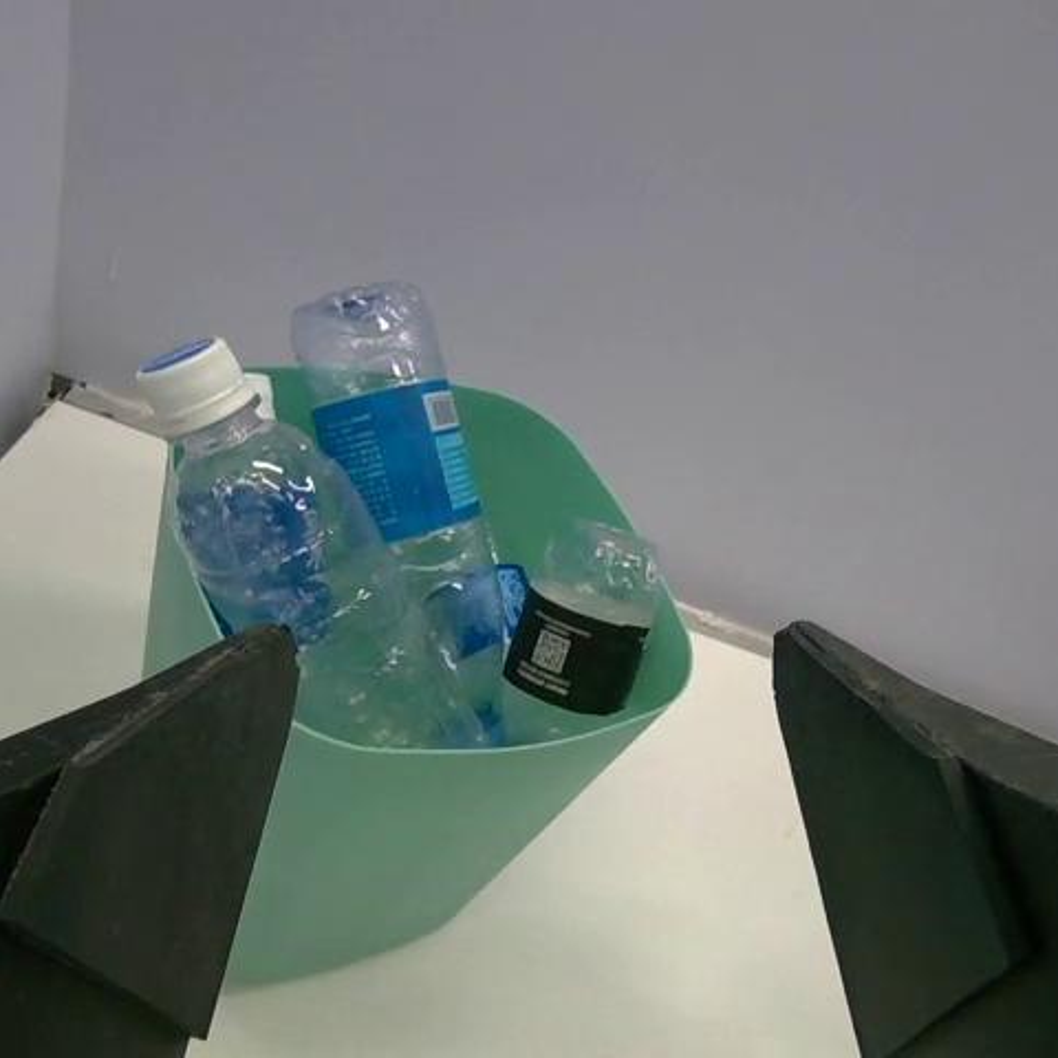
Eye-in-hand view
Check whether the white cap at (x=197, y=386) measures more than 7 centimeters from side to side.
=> no
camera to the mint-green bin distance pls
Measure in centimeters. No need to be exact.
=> 33
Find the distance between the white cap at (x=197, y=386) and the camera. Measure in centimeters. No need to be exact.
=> 26
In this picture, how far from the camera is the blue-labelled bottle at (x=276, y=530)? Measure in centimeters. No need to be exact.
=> 29
